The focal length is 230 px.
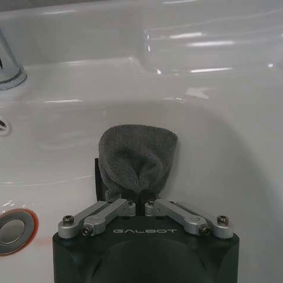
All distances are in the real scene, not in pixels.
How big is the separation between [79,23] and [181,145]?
0.21m

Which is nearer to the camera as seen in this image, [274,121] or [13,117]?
[274,121]

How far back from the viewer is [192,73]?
280 mm

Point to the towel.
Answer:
(137, 156)

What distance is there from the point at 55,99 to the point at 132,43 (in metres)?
0.13

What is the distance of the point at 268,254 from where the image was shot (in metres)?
0.15

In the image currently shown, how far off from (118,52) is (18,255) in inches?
11.32

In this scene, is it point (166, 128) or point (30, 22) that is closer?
point (166, 128)

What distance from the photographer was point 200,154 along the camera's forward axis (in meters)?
0.22

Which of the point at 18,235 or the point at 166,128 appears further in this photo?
the point at 18,235

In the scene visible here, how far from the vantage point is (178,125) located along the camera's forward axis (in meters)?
0.24

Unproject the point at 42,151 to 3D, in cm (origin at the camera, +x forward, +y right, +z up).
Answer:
(29.0, -12.8, -1.3)

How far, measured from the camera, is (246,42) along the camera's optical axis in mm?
291

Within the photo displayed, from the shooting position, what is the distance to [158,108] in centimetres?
25.8

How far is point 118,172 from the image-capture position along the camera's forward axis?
190 millimetres

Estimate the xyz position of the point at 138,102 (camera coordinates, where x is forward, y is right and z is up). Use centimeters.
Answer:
(26.4, -0.4, 4.4)

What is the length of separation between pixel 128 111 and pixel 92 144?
0.06 m

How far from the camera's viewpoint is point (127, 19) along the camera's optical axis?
29.3 cm
